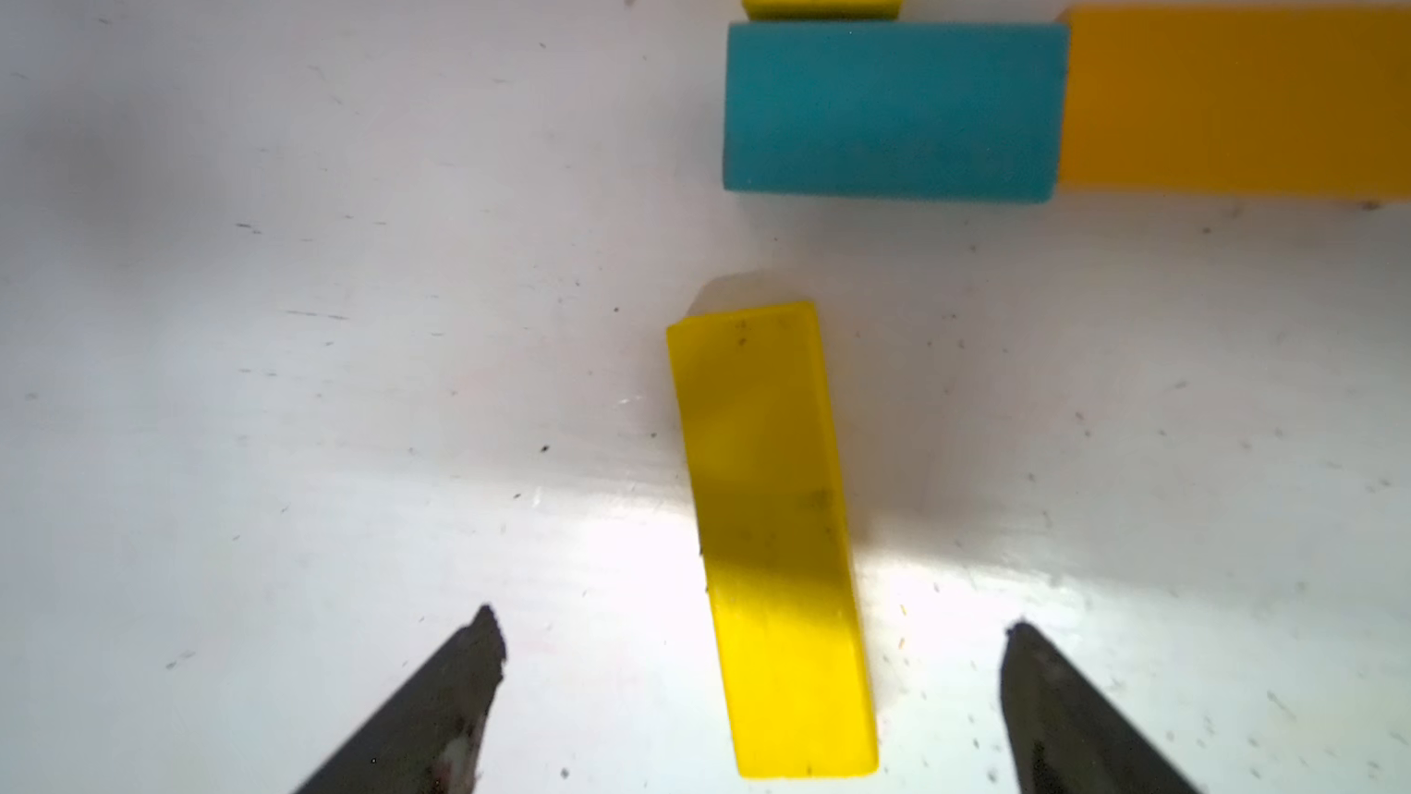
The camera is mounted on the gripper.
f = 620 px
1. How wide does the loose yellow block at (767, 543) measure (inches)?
1.2
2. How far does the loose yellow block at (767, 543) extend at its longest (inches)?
3.7
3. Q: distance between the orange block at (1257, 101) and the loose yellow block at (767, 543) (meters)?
0.113
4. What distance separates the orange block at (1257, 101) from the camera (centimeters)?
10.4
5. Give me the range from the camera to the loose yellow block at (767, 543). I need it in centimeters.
12.5
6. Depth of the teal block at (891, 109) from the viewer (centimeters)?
11.3
